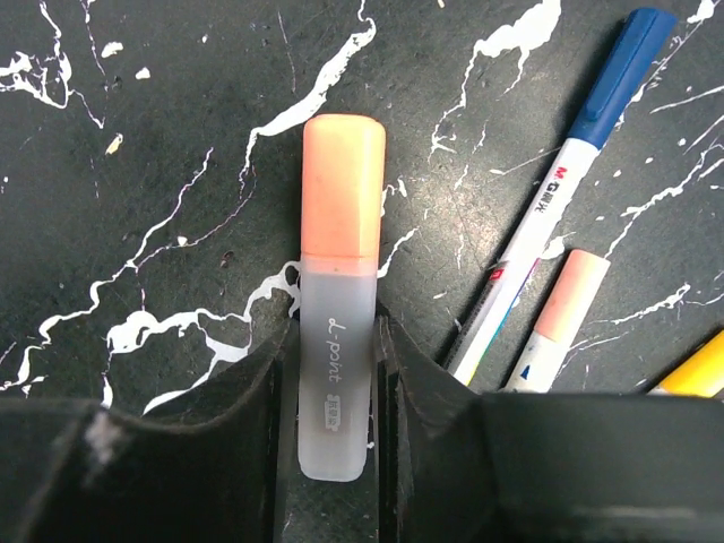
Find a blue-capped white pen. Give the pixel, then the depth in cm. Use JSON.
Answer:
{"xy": [532, 243], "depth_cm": 13.8}

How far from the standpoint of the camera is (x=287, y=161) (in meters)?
0.142

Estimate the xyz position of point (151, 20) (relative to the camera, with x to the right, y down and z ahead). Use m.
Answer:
(-0.065, -0.078, 0.135)

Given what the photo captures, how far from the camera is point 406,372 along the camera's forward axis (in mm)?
95

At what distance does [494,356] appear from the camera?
15.4 cm

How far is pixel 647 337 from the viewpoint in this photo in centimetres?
15.2

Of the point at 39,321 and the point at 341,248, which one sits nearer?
the point at 341,248

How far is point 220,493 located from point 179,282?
10.4cm

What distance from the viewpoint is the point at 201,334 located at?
0.154m

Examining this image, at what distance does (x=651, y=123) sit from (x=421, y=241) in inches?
3.18

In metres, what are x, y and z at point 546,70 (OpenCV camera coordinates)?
(0.057, -0.063, 0.136)

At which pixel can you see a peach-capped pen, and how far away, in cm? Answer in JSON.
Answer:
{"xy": [571, 294], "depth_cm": 14.1}

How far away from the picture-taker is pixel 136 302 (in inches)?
5.99

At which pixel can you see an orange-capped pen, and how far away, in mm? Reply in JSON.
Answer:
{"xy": [334, 384], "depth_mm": 140}

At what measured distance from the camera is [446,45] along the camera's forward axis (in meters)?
0.135

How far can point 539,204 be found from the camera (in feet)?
0.446

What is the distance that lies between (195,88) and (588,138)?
0.397 feet

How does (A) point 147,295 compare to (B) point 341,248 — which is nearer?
(B) point 341,248

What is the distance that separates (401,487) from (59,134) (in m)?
0.148
